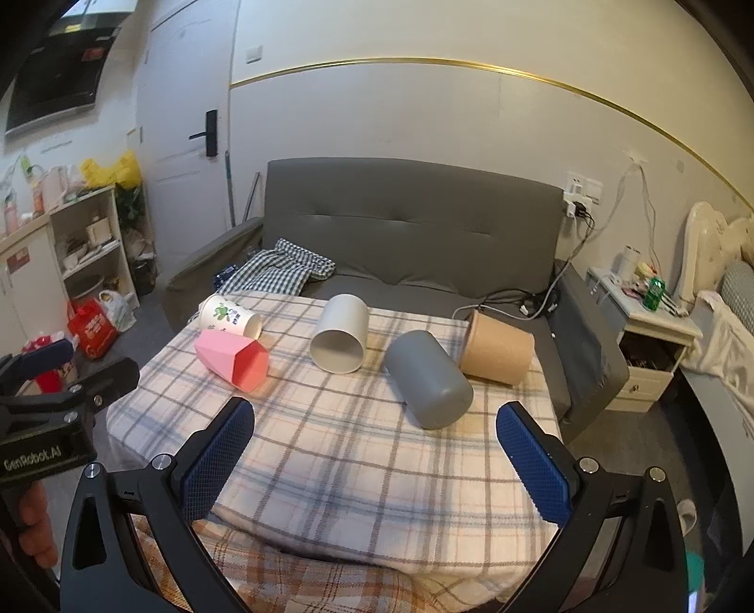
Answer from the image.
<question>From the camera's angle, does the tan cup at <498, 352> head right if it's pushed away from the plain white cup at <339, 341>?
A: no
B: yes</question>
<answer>B: yes</answer>
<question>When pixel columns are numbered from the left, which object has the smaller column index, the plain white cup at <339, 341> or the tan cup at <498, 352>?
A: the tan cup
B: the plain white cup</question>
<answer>B: the plain white cup</answer>
